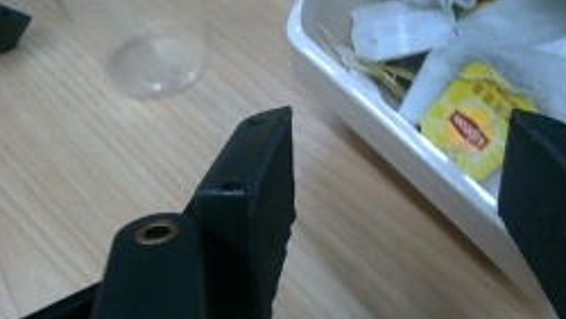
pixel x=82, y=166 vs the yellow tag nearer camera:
the yellow tag
